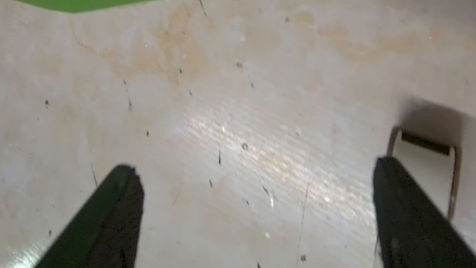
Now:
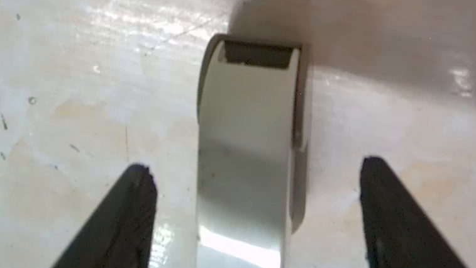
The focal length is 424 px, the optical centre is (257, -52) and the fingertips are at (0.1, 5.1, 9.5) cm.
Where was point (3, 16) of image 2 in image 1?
[242, 82]
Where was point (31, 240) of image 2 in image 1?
[211, 260]
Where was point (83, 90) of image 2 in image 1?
[284, 147]
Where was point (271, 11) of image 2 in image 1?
[432, 121]
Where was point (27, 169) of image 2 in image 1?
[226, 199]
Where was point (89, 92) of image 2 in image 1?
[288, 150]
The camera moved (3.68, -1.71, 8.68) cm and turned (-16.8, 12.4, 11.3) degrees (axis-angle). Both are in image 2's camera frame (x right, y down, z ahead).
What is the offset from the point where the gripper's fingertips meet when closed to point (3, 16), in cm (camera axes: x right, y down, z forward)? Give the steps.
Same point in image 1: (242, 82)
Lens distortion: small
Without the rotation = (242, 82) rotated by (16.8, -12.4, -11.3) degrees = (165, -35)
Parallax in x = 165 - 3 = 162 px
Pixels from centre = 165 - 257 = -92 px
Depth = (focal length * move right - pixels from centre * move ahead) / parallax = (424 * 3.68 - (-92) * 8.68) / 162 = (1560.32 - (-798.56)) / 162 = 2358.88 / 162 = 14.6 cm
Right of the camera = (x - centre x) * depth / focal length = (3 - 257) * 14.6 / 424 = -8.7 cm
Down from the camera = (y - centre y) * depth / focal length = (16 - (-52)) * 14.6 / 424 = 2.3 cm
Offset = (right, down, depth) - fingertips = (-8.7, 2.3, 14.6) - (0.1, 5.1, 9.5) = (-8.8, -2.8, 5.1) cm
Between the fingers? no
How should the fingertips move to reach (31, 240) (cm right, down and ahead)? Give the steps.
Same point in image 1: (211, 260)
Lens distortion: small
Without the rotation = (211, 260) rotated by (16.8, -12.4, -11.3) degrees = (173, 116)
Parallax in x = 173 - 31 = 142 px
Pixels from centre = 173 - 257 = -84 px
Depth = (focal length * move right - pixels from centre * move ahead) / parallax = (424 * 3.68 - (-84) * 8.68) / 142 = (1560.32 - (-729.12)) / 142 = 2289.44 / 142 = 16.1 cm
Right of the camera ~ -8.6 cm
Down from the camera ~ 10.4 cm
Offset = (right, down, depth) - fingertips = (-8.6, 10.4, 16.1) - (0.1, 5.1, 9.5) = (-8.7, 5.3, 6.6) cm
Between the fingers? no
